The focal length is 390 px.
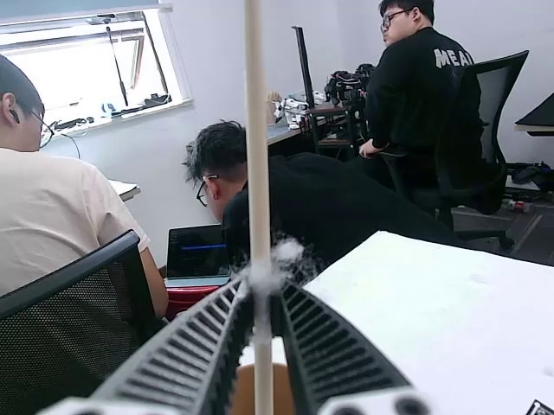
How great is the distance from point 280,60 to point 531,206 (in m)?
1.813

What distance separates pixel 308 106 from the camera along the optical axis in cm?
221.8

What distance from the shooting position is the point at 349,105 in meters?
1.951

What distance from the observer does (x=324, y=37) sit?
2.833m

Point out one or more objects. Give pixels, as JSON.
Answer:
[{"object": "chopstick", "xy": [257, 173]}]

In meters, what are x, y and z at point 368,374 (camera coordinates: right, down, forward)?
(0.020, 0.037, 0.087)

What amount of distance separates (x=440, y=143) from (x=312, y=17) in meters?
1.749

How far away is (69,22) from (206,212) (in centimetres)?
122.5

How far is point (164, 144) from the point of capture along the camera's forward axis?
2.234 m

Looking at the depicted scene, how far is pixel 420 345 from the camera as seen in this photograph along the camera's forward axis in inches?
19.35

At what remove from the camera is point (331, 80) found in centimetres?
202.3

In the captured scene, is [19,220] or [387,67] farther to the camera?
[387,67]

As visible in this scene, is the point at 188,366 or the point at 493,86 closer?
the point at 188,366

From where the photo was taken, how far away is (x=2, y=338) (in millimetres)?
523

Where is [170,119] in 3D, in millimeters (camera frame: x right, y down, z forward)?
(-613, -505, 2249)

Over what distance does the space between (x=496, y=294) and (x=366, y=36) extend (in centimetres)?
242.7

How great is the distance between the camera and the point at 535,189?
236.6 centimetres

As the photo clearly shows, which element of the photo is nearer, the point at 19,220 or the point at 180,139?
the point at 19,220
